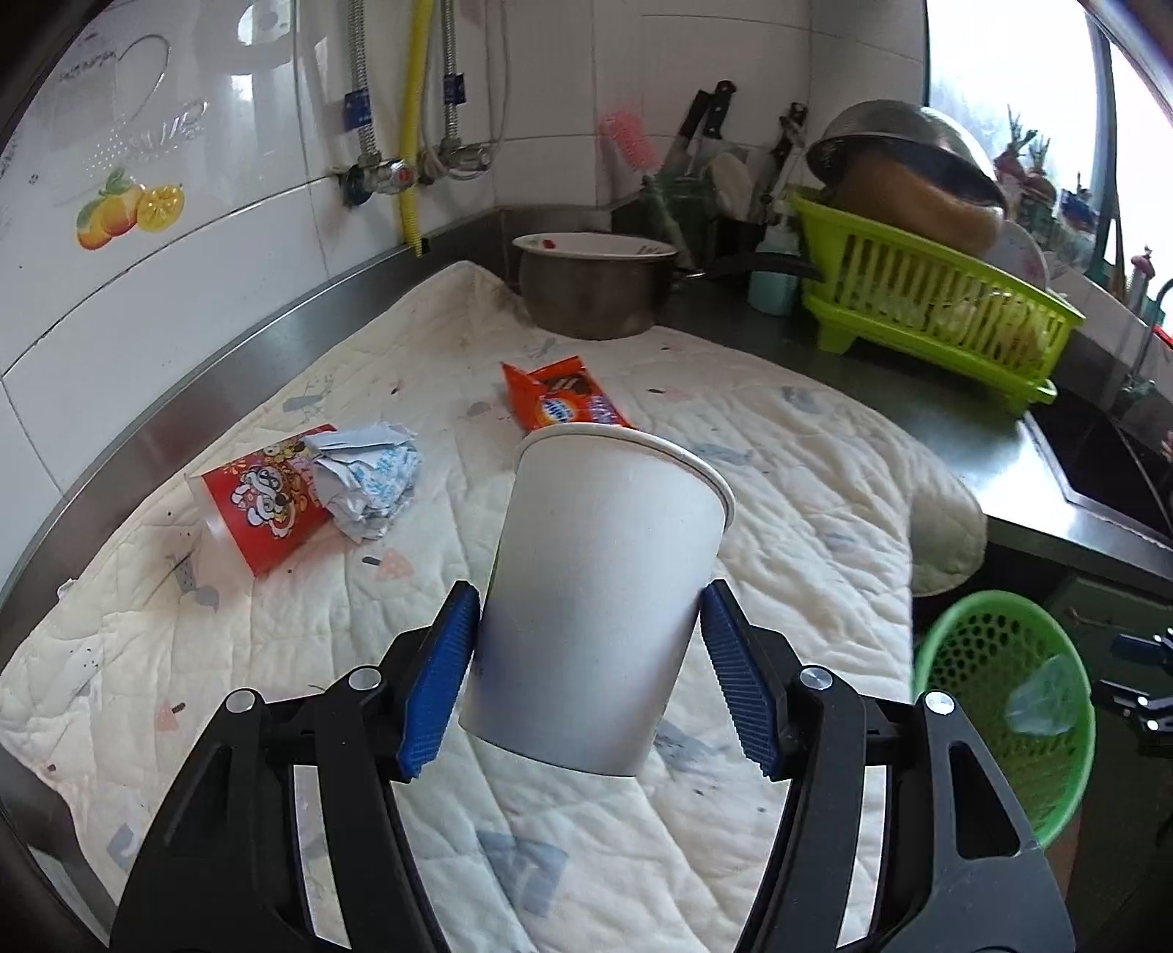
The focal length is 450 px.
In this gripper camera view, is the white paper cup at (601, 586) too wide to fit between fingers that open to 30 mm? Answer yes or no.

Yes

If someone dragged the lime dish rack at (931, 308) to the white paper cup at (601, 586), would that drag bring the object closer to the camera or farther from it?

closer

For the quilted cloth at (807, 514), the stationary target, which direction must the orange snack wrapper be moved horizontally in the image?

right

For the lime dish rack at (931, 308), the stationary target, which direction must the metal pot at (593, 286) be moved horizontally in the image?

right

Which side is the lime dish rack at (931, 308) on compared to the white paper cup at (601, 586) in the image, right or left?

right

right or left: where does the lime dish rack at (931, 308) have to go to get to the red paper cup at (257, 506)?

left

